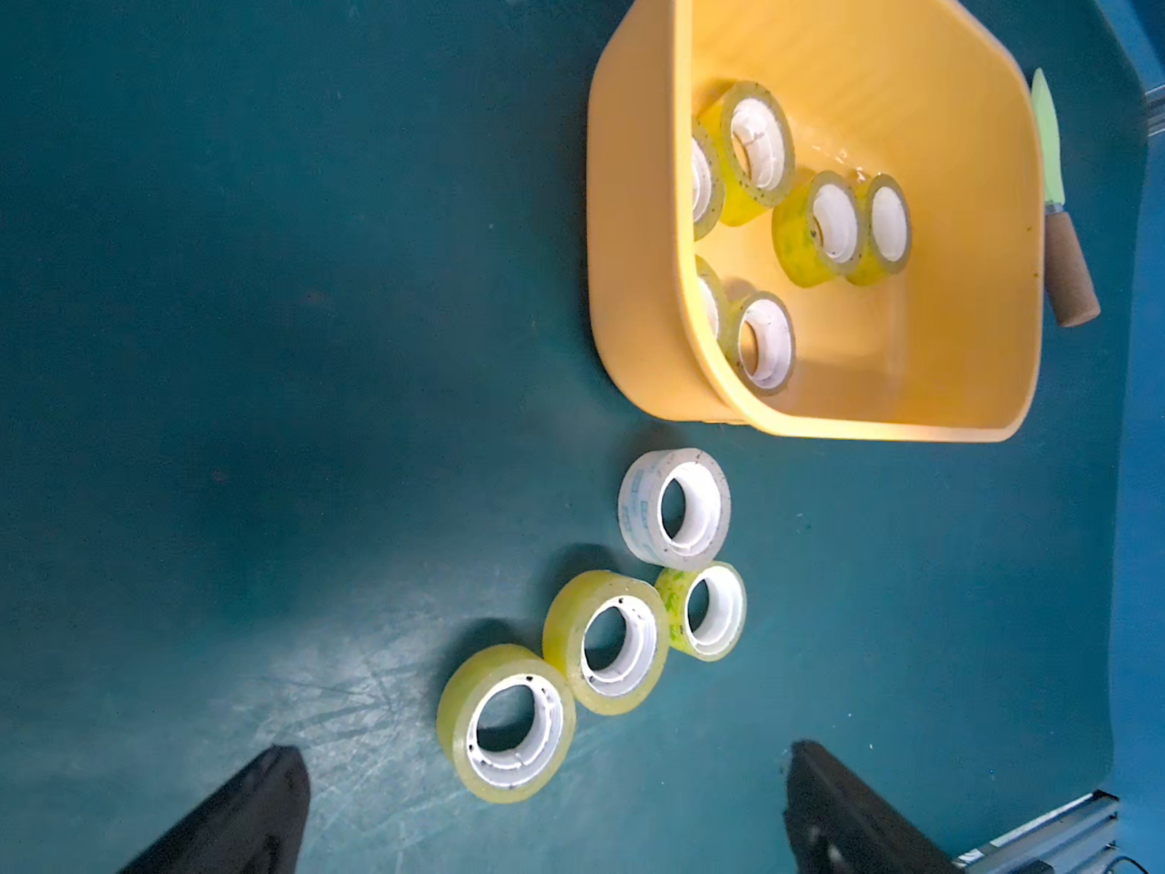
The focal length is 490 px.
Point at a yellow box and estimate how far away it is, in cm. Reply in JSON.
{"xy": [898, 86], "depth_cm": 22.0}
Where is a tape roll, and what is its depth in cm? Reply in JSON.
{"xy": [509, 775], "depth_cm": 16.1}
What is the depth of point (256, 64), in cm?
13.6
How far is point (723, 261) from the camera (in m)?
0.217
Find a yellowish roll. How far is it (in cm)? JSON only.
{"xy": [747, 122], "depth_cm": 20.8}
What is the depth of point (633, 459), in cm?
20.1
